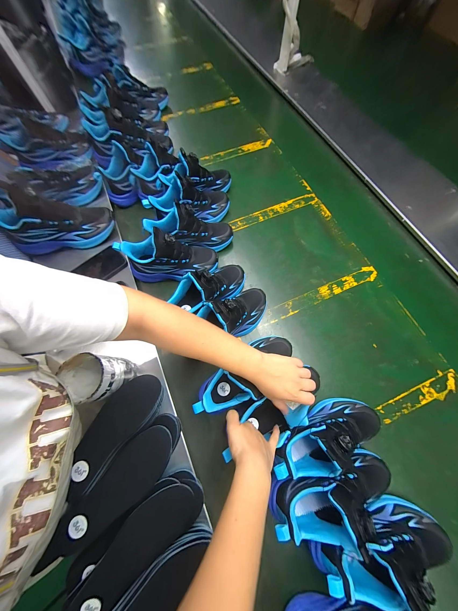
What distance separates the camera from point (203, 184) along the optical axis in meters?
0.58

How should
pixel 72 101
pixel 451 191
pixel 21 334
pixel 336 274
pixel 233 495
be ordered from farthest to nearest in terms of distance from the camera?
pixel 72 101, pixel 451 191, pixel 336 274, pixel 233 495, pixel 21 334

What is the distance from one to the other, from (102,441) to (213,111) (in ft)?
3.79

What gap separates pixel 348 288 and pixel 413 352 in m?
0.21

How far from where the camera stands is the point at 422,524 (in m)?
0.34

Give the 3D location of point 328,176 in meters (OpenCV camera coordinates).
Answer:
(0.354, -0.458, 0.716)

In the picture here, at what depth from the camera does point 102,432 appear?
1.339 ft

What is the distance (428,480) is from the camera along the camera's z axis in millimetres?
402

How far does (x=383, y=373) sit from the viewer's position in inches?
18.34

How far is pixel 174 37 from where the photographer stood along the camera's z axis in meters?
0.97

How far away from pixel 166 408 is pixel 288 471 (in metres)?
0.25

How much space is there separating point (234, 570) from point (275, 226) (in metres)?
0.66

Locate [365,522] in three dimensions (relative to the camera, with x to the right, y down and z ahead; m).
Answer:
(0.190, 0.301, 0.281)

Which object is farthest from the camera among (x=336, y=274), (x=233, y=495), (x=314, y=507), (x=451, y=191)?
(x=451, y=191)

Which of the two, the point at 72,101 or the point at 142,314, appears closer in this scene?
the point at 142,314

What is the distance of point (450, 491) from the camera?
15.56 inches

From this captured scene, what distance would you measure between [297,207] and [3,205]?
0.79m

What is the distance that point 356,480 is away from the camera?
0.34 m

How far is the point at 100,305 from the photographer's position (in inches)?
8.80

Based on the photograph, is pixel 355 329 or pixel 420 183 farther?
pixel 420 183

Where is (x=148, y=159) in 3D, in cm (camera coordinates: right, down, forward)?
(-22.9, -41.3, 57.4)

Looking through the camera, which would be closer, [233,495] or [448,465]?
[233,495]

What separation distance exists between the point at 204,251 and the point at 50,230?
378mm
